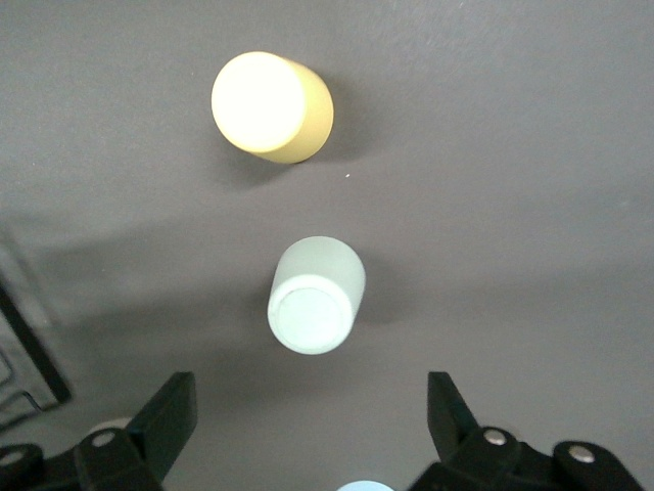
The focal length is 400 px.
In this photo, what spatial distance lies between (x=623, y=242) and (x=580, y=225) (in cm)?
4.0

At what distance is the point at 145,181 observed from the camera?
0.325 m

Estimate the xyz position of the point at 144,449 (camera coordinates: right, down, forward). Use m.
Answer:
(-0.054, 0.059, 0.114)

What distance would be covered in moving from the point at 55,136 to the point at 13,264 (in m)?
0.121

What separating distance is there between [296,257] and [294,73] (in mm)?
128

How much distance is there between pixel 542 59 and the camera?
0.295 m

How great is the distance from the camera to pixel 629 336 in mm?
342

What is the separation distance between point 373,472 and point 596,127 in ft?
1.184

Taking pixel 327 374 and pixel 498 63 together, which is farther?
pixel 327 374

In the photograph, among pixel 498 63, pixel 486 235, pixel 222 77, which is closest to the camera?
pixel 222 77

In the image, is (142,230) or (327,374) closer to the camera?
(142,230)

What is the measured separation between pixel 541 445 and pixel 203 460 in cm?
32.4

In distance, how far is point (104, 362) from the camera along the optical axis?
36.4 centimetres

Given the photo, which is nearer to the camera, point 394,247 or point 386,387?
point 394,247

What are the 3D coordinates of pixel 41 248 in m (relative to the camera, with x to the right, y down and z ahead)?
(-0.251, 0.001, 0.341)

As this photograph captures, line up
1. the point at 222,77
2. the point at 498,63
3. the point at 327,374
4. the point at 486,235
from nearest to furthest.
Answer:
1. the point at 222,77
2. the point at 498,63
3. the point at 486,235
4. the point at 327,374

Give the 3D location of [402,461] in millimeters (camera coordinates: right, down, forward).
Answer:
(70, 207, 378)

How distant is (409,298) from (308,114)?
0.591 ft

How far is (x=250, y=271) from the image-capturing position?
0.340 m

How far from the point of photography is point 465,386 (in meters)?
0.358

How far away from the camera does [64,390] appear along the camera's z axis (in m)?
0.370

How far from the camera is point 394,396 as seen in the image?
36.3 centimetres

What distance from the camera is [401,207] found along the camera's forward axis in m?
0.324
